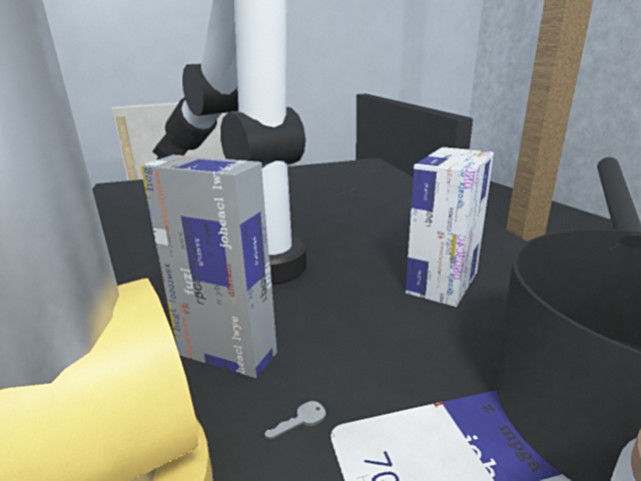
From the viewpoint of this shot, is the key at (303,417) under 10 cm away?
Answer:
no
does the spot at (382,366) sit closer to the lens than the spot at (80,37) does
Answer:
yes
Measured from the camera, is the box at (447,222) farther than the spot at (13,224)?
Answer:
yes
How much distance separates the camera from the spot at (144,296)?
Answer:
23.5 cm
